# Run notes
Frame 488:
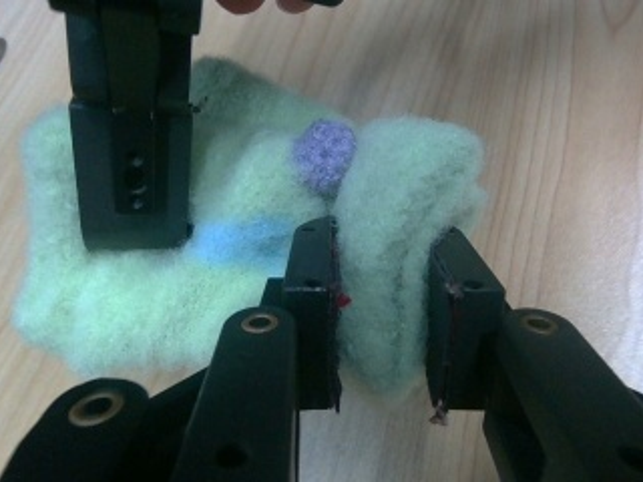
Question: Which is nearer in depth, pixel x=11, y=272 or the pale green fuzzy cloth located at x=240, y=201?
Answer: Going with the pale green fuzzy cloth located at x=240, y=201.

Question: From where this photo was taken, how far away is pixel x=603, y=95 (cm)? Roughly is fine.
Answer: Estimated at 14 cm.

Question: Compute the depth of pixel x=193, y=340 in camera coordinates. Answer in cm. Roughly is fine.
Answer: Its depth is about 10 cm.

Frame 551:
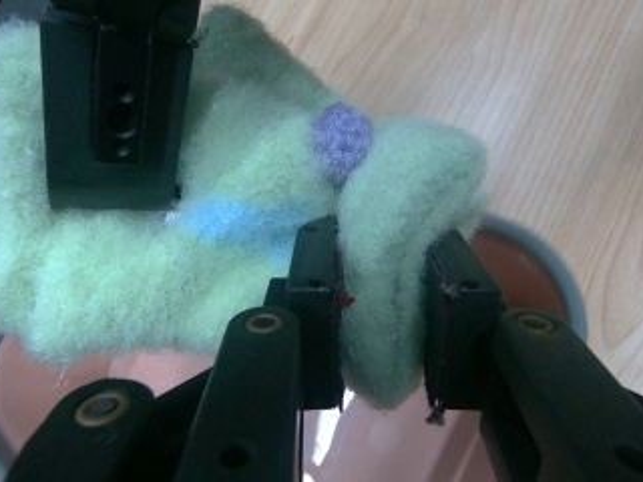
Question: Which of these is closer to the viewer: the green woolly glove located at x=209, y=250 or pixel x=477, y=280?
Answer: Should be pixel x=477, y=280.

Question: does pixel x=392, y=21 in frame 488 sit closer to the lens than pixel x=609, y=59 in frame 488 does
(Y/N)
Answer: N.

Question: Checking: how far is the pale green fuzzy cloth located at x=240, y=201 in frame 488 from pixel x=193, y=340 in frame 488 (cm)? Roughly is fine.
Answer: I get 3 cm.

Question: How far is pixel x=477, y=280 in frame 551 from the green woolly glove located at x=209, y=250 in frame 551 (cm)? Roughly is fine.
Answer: My estimate is 6 cm.

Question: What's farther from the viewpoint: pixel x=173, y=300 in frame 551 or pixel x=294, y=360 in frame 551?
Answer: My answer is pixel x=173, y=300 in frame 551.

